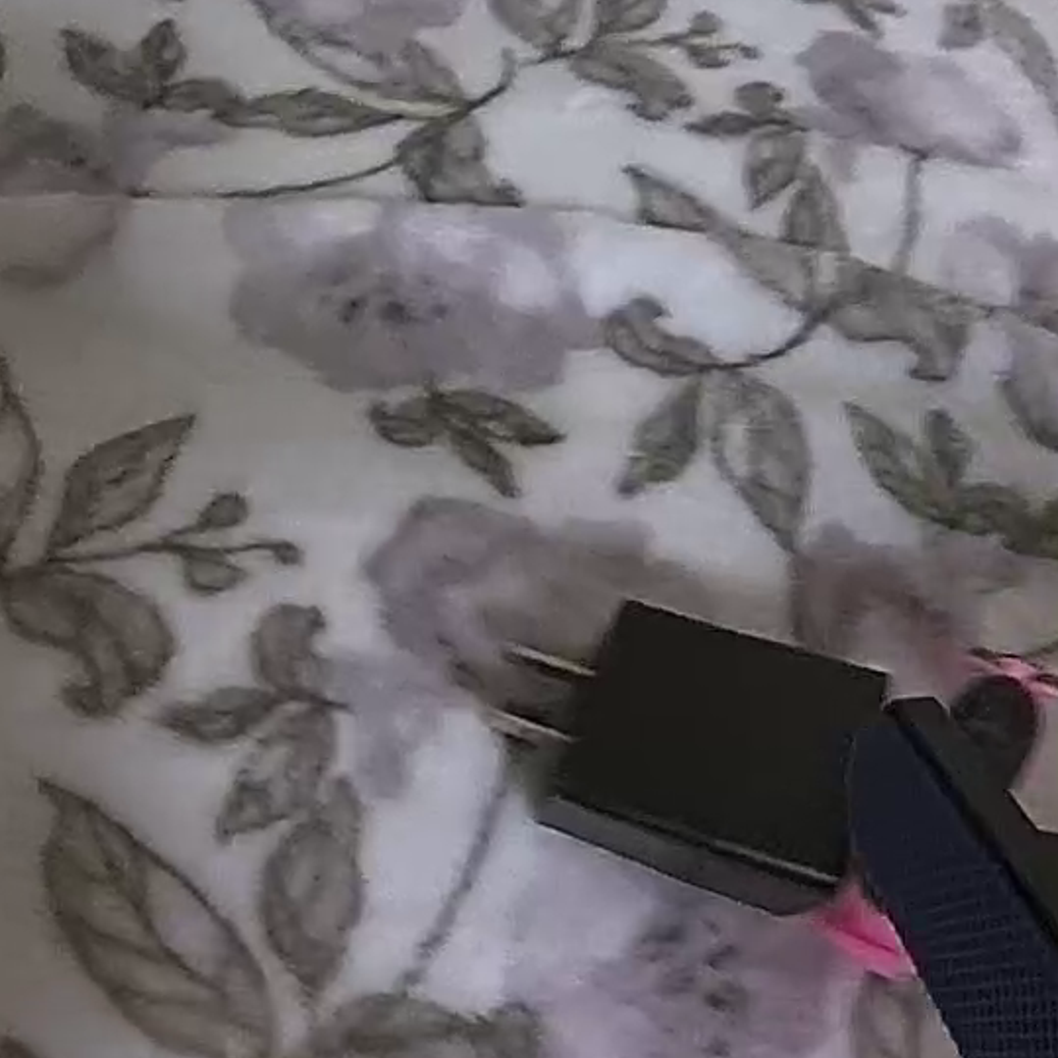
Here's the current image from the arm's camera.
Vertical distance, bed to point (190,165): 0 mm.
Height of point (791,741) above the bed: 27 mm.
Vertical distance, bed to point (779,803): 28 mm.
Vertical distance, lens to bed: 209 mm.
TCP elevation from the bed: 79 mm.
